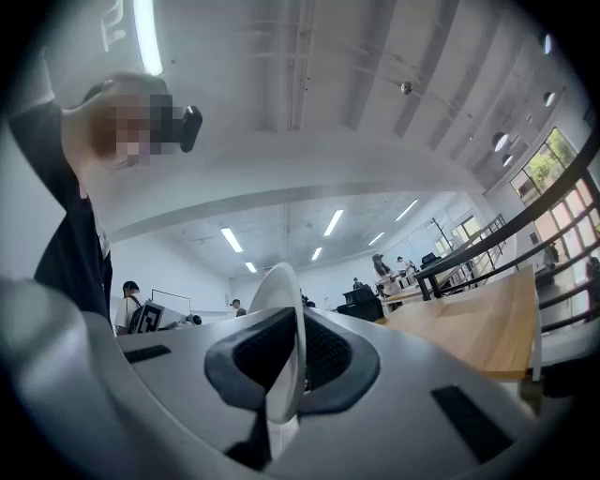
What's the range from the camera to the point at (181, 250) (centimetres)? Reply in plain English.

In camera coordinates, the point at (181, 250) has a depth of 338.1 cm.

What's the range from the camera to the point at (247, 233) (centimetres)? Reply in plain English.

In camera coordinates, the point at (247, 233) has a depth of 417.9 cm.

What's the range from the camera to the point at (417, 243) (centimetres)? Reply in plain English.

In camera coordinates, the point at (417, 243) has a depth of 504.0 cm.

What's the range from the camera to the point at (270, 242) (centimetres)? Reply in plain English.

In camera coordinates, the point at (270, 242) has a depth of 501.5 cm.

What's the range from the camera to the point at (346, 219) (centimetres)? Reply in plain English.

In camera coordinates, the point at (346, 219) has a depth of 532.1 cm.

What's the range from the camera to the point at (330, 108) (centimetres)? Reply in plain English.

In camera coordinates, the point at (330, 108) has a depth of 193.6 cm.

